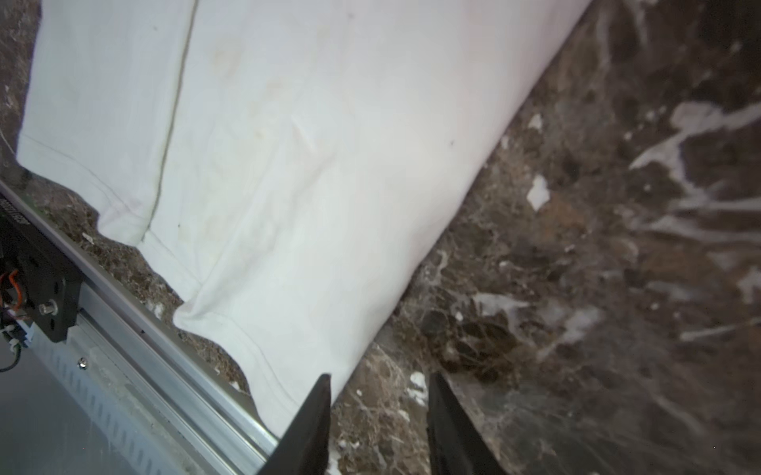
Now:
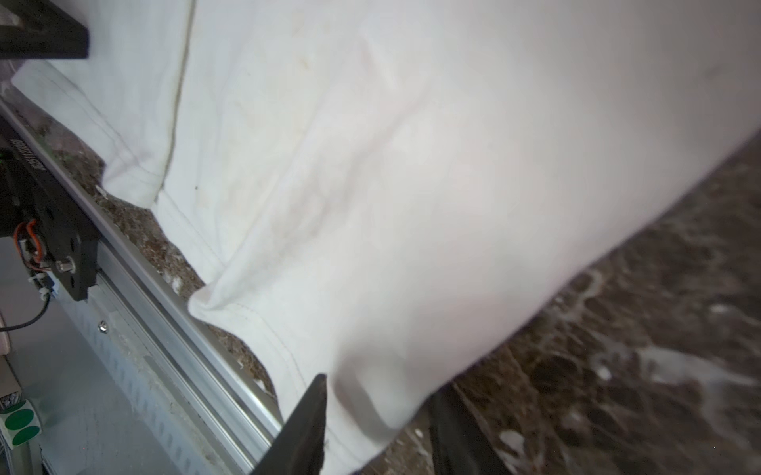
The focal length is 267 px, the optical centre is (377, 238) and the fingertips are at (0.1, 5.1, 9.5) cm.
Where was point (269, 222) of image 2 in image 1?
[237, 243]
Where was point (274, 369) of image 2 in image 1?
[246, 365]
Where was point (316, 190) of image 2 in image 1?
[270, 218]
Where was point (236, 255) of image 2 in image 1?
[211, 273]
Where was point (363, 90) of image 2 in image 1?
[296, 153]
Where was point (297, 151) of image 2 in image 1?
[255, 193]
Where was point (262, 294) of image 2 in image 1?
[234, 300]
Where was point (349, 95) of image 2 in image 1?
[287, 157]
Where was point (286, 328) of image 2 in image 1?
[254, 327]
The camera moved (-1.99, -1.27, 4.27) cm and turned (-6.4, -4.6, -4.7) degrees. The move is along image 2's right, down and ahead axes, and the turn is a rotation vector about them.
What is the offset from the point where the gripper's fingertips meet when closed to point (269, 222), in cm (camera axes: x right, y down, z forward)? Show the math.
In image 1: (237, 243)
Lens distortion: small
Without the rotation = (237, 243) rotated by (6.4, 4.6, 4.7) degrees = (264, 203)
Disparity in y = 203 - 222 = -19 px
Pixels from centre = 203 - 238 = -35 px
Depth = (focal length * move down - pixels from centre * move ahead) / disparity = (267 * (-1.27) - (-35) * 4.27) / (-19) = (-339.09 - (-149.45)) / (-19) = -189.64 / (-19) = 10.0 cm
Right of the camera = (x - centre x) * depth / focal length = (269 - 377) * 10.0 / 267 = -4.0 cm
Down from the camera = (y - centre y) * depth / focal length = (222 - 238) * 10.0 / 267 = -0.6 cm
Offset = (right, down, depth) - fingertips = (-4.0, -0.6, 10.0) - (0.1, 5.1, 9.5) = (-4.1, -5.7, 0.5) cm
Between the fingers? no
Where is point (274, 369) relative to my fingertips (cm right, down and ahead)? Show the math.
In image 1: (246, 365)
Lens distortion: small
Without the rotation = (246, 365) rotated by (6.4, 4.6, 4.7) degrees = (269, 317)
Disparity in y = 317 - 369 = -52 px
Pixels from centre = 317 - 238 = 79 px
Depth = (focal length * move down - pixels from centre * move ahead) / disparity = (267 * (-1.27) - 79 * 4.27) / (-52) = (-339.09 - 337.33) / (-52) = -676.42 / (-52) = 13.0 cm
Right of the camera: about -5.0 cm
Down from the camera: about 6.0 cm
Offset = (right, down, depth) - fingertips = (-5.0, 6.0, 13.0) - (0.1, 5.1, 9.5) = (-5.1, 0.9, 3.5) cm
Between the fingers? no
